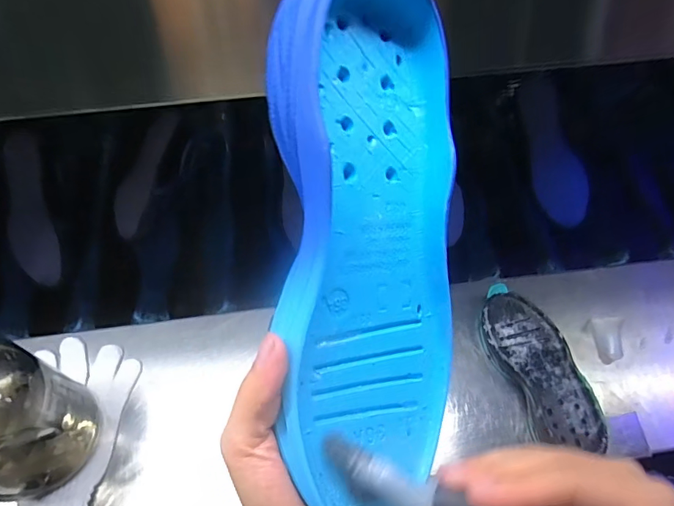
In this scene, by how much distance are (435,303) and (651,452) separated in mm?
430

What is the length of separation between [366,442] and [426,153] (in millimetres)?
143

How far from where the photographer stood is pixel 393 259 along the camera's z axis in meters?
0.228

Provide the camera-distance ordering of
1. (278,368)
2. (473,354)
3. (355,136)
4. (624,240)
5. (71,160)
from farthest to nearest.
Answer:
(71,160)
(624,240)
(473,354)
(355,136)
(278,368)

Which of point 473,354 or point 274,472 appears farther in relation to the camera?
point 473,354

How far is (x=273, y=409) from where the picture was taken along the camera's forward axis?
0.195 m

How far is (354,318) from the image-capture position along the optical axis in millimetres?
219

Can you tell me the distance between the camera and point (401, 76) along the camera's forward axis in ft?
0.748

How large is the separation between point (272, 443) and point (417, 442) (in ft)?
0.248

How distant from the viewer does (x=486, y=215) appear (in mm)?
700

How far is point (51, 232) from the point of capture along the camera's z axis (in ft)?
2.162

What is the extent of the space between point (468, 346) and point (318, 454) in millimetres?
379

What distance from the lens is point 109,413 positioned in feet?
1.656

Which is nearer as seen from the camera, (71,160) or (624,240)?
(624,240)

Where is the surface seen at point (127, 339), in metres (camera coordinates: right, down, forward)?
(-0.251, 0.106, 0.550)

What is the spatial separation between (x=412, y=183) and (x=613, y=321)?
438 millimetres

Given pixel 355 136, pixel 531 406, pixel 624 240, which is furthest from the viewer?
pixel 624 240

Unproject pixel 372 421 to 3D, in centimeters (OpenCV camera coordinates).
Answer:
(1.8, 8.3, 21.9)

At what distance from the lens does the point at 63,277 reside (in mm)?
655

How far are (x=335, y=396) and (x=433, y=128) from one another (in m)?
0.135

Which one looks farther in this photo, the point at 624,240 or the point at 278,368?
the point at 624,240

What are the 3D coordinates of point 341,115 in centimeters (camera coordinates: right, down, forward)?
(0.2, -5.8, 21.1)

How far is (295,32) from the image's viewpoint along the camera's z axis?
0.657ft
